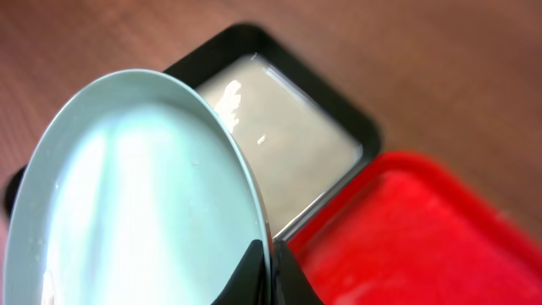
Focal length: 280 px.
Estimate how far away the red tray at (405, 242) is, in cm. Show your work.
Physical size ≈ 16.8 cm
Edges: (301, 228), (514, 228)
Size in pixels = 514 - 301 = 213 px
Depth = focal length × physical size / size in pixels = 280 × 16.8 / 213 = 22.1 cm
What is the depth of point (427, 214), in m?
0.232
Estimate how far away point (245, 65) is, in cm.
29.4
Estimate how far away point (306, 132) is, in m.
0.263
